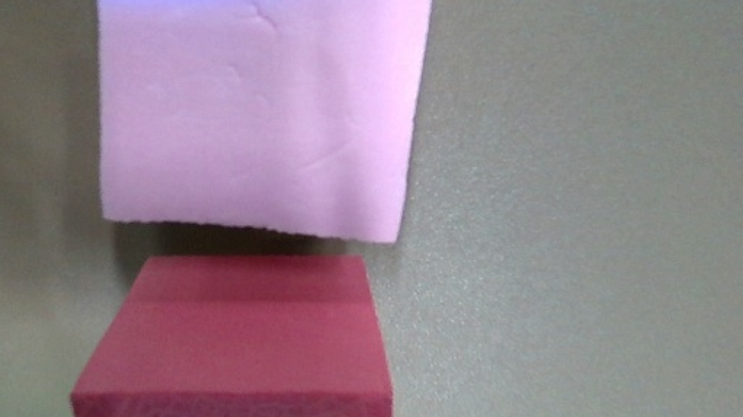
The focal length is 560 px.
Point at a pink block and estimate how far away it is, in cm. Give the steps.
Position in the image: (233, 395)
Edge pixels: (73, 406), (390, 406)
Size in pixels = 390 − 73 = 317 px
True size ≈ 5.7 cm
Distance = focal length × true size ÷ size in pixels = 560 × 5.7 ÷ 317 = 10.1 cm
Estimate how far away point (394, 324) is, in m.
0.186
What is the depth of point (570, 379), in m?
0.189
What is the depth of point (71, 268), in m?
0.183
